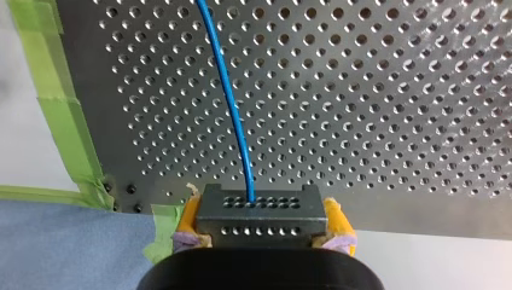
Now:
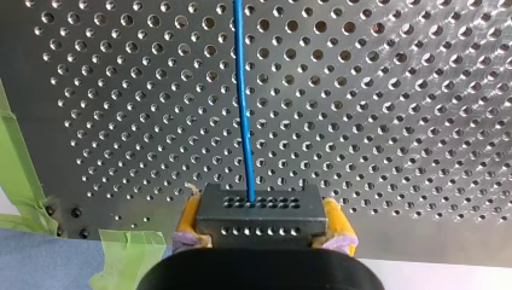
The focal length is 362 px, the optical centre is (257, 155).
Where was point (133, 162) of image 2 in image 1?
[184, 143]
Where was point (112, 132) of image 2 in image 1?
[167, 116]
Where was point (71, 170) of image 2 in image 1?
[128, 151]
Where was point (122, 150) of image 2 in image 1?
[174, 132]
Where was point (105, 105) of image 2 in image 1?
[161, 91]
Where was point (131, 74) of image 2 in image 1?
[185, 62]
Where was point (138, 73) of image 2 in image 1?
[192, 61]
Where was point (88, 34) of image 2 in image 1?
[148, 26]
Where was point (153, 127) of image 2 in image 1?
[203, 110]
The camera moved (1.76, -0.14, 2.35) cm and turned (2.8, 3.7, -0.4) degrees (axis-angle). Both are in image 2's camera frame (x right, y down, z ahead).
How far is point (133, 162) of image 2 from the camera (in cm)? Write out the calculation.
In image 1: (184, 143)
Lens distortion: small
Without the rotation = (184, 143) rotated by (-2.8, -3.7, 0.4) degrees = (159, 160)
Shift in x = 159 - 133 = 26 px
Pixels from centre = 159 - 257 = -98 px
Depth = (focal length × move right - pixels from centre × move ahead) / shift = (362 × 1.76 - (-98) × 2.35) / 26 = (637.12 - (-230.3)) / 26 = 867.42 / 26 = 33.4 cm
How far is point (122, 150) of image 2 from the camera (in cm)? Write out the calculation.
In image 1: (174, 132)
Lens distortion: small
Without the rotation = (174, 132) rotated by (-2.8, -3.7, 0.4) degrees = (149, 149)
Shift in x = 149 - 122 = 27 px
Pixels from centre = 149 - 257 = -108 px
Depth = (focal length × move right - pixels from centre × move ahead) / shift = (362 × 1.76 - (-108) × 2.35) / 27 = (637.12 - (-253.8)) / 27 = 890.92 / 27 = 33.0 cm
